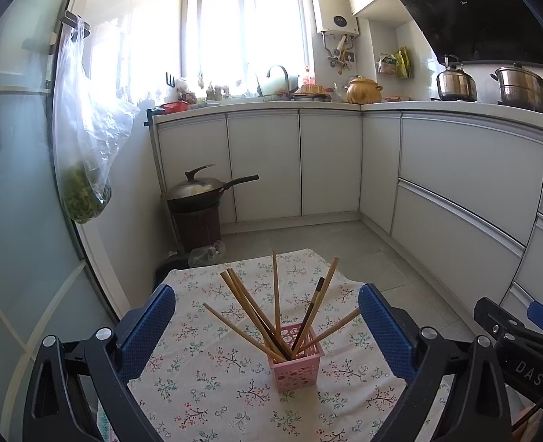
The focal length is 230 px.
Q: Distance from camera to the spot at [245, 149] minus distance to the cloth-covered desk near [209, 391]: what is it, in metres?
A: 0.91 meters
Q: Distance from camera to the spot at [373, 190] minus distance to the pink holder near [294, 364]: what is it, in metres?
A: 0.96 meters
Q: Distance from camera to the spot at [114, 171] minus distance to the spot at [311, 386]: what is it, in metres?
A: 0.36 meters
